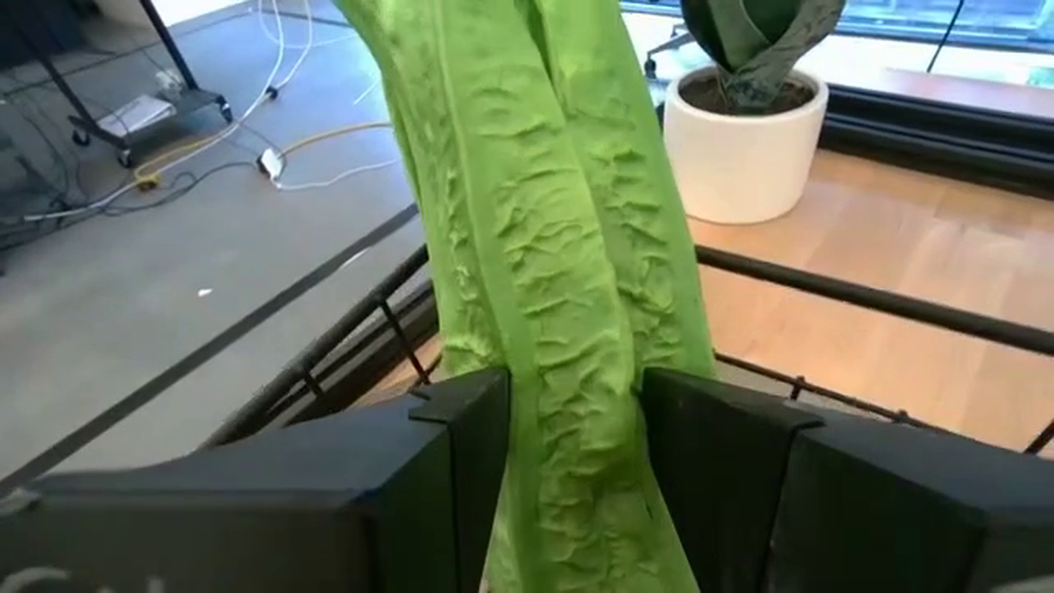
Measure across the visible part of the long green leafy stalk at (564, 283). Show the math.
Actual size ≈ 5.1 cm
Endpoints: (440, 315), (690, 251)
Size in the image = √((690 - 440)² + (315 - 251)²) = 258 px
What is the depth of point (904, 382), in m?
0.243
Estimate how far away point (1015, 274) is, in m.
0.284
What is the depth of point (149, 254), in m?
2.104
